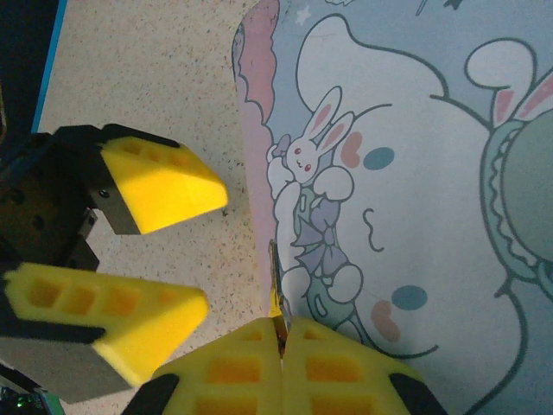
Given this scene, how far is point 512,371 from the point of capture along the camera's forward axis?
0.210 feet

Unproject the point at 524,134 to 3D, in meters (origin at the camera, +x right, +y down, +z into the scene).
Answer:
(0.049, -0.015, 0.066)

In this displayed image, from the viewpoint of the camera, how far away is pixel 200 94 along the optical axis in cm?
26.1

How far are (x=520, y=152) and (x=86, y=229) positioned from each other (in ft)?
0.652

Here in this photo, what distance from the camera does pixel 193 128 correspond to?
0.263m

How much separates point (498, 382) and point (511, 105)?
0.055 meters

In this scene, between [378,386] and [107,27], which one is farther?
[107,27]

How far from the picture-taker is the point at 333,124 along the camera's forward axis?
9.5 centimetres

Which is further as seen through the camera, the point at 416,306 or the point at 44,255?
the point at 44,255

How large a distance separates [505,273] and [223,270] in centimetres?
18.2

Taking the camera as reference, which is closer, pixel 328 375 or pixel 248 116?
pixel 328 375

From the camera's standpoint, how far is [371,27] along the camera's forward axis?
9.2cm

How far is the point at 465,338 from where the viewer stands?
0.069 m

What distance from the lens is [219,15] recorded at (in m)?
0.258

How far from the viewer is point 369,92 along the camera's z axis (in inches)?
3.51

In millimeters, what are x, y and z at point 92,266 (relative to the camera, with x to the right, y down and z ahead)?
(-101, 30, 183)

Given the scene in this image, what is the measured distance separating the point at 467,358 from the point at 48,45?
0.709m
